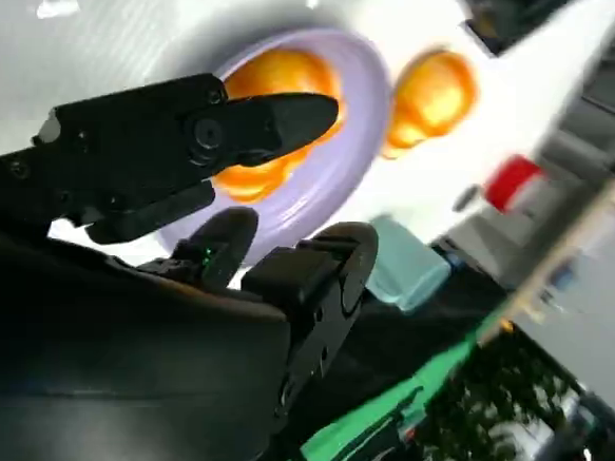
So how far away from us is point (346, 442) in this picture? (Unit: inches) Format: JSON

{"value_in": 36.3}

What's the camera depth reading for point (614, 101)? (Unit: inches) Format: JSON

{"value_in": 80.4}

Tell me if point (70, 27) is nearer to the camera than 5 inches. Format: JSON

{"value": false}

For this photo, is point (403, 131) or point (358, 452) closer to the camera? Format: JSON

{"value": "point (403, 131)"}

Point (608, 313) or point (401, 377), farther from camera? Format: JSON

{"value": "point (608, 313)"}

